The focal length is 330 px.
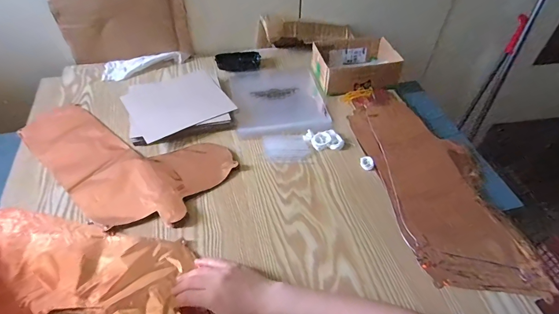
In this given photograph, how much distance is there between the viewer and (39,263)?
1.594 ft

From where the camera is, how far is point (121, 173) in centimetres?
59.4

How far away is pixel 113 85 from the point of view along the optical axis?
0.777 meters

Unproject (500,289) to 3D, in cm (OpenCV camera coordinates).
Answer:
(32.7, 19.6, 47.0)

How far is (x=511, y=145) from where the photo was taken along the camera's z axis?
0.969m

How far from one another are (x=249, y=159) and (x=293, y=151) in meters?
0.087

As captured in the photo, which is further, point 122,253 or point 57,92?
point 57,92

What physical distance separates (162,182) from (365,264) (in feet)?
1.201

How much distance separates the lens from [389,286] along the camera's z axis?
46.6 centimetres

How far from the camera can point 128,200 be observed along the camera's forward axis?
0.550 m

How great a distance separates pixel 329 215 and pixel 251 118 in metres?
0.289

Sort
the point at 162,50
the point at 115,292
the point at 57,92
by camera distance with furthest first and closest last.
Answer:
the point at 162,50
the point at 57,92
the point at 115,292

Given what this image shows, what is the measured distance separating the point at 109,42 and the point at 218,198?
0.516 m

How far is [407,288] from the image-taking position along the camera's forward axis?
46.5 centimetres

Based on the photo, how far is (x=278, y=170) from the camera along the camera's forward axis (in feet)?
2.010

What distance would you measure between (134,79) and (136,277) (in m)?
0.517

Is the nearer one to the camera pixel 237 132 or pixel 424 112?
pixel 237 132

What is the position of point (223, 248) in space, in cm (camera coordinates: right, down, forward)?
(-8.6, 14.2, 50.3)

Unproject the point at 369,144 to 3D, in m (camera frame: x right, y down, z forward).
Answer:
(0.181, -0.025, 0.655)

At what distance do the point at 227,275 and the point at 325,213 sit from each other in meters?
0.203

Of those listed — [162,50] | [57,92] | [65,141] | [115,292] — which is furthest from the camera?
[162,50]

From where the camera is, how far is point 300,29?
2.859ft

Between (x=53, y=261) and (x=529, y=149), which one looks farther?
(x=529, y=149)
